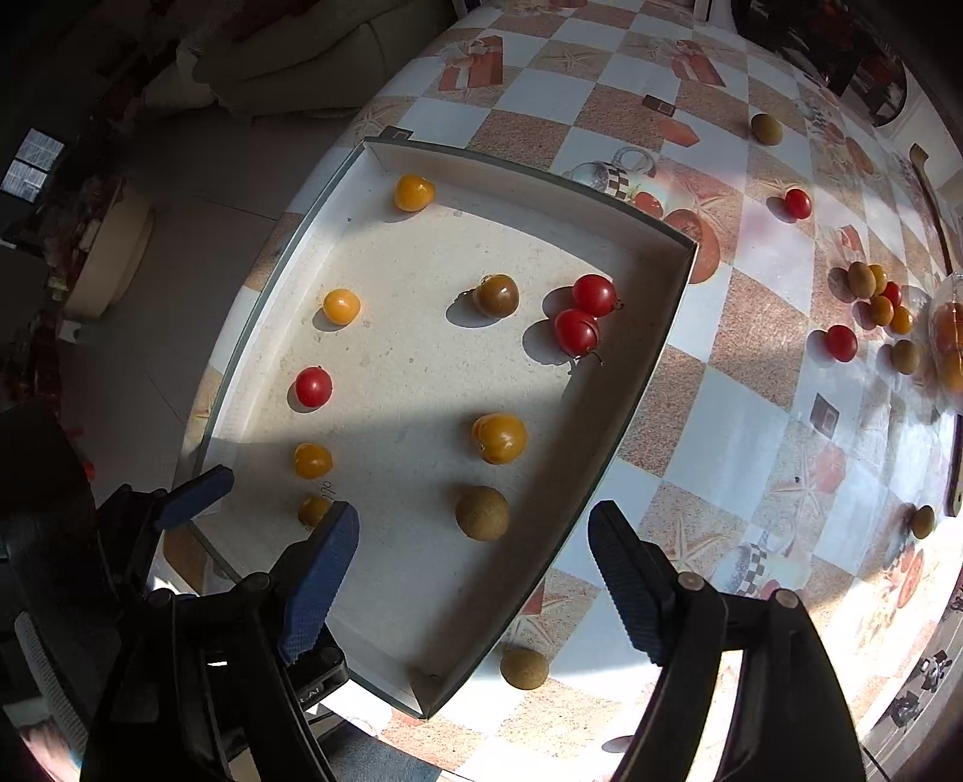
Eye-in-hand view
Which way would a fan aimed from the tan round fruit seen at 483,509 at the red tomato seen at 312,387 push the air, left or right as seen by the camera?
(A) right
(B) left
(B)
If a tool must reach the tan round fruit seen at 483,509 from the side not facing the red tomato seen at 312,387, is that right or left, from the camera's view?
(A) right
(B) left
(A)
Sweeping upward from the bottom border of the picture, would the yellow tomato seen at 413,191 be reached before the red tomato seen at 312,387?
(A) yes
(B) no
(B)
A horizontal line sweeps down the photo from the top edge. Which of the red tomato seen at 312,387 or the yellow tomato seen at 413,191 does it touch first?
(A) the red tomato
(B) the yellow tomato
(B)
